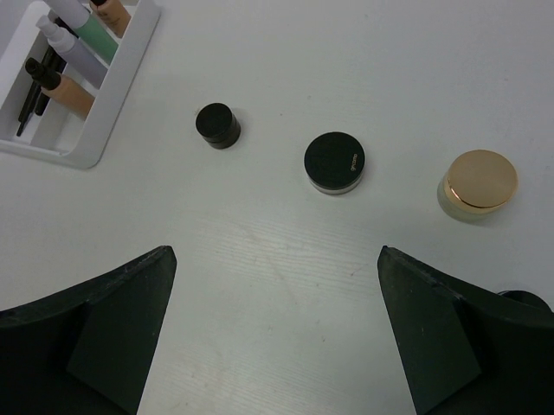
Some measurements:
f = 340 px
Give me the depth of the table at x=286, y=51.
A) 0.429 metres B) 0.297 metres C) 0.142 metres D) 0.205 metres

A

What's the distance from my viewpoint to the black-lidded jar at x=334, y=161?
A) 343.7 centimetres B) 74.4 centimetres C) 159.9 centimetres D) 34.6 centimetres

D

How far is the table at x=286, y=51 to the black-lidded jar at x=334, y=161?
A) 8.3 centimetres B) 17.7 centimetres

B

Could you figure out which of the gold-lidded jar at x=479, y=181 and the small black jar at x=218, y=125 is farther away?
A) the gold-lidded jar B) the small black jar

B

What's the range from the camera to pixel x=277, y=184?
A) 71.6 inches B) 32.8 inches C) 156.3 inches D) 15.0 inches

D

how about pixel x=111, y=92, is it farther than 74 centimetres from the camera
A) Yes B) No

B

